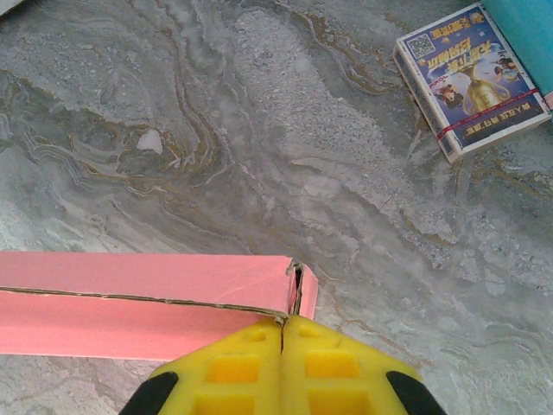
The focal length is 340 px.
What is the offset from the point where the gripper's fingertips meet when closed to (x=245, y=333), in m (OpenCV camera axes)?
(-0.009, -0.005, -0.012)

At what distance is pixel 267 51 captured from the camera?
0.253m

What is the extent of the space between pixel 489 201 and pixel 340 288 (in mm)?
112

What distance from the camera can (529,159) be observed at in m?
0.217

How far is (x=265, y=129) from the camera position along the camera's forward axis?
245mm

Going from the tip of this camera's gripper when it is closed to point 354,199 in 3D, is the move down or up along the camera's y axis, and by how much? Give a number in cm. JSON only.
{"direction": "up", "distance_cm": 4.1}

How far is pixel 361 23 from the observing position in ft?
0.808

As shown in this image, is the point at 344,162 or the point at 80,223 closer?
the point at 344,162

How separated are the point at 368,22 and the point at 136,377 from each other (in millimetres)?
303

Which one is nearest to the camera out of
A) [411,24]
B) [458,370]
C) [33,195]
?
[458,370]

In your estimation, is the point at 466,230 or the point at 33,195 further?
the point at 33,195

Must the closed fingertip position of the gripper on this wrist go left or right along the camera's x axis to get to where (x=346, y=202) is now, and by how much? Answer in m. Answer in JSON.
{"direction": "right", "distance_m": 0.045}

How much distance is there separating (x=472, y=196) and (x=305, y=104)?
0.129m

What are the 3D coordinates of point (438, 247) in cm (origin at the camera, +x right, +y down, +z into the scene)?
(10.4, 2.6, 21.8)

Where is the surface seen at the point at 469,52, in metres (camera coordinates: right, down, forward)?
(0.123, -0.100, 0.214)

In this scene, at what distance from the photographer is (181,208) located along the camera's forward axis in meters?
0.245

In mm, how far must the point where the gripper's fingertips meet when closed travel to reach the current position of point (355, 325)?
140

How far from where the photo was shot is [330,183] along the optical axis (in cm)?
23.3

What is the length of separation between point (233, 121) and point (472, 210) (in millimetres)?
175

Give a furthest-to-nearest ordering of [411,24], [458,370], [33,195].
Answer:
[33,195], [411,24], [458,370]

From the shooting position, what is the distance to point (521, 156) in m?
0.218

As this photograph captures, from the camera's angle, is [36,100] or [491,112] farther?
[36,100]

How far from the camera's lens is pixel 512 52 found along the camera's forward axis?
21.0cm

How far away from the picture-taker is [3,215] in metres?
0.265

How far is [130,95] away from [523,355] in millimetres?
325

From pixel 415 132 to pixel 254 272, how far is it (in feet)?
0.594

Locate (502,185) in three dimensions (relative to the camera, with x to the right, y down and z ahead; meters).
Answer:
(0.146, -0.015, 0.217)
